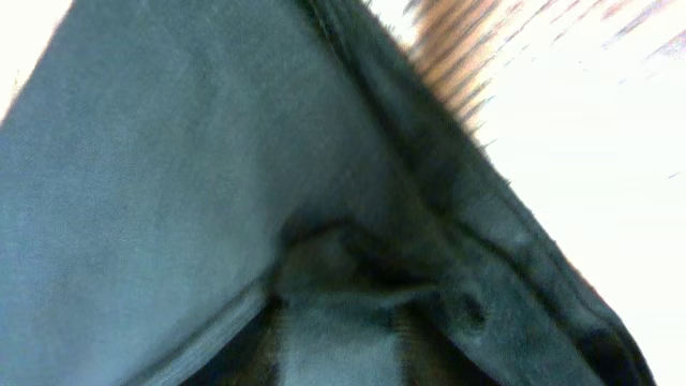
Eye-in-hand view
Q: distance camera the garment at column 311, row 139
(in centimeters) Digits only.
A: 8.9
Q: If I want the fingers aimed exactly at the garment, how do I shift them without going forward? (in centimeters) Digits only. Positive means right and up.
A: (-0.7, 4.6)
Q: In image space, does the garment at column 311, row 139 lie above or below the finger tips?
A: above
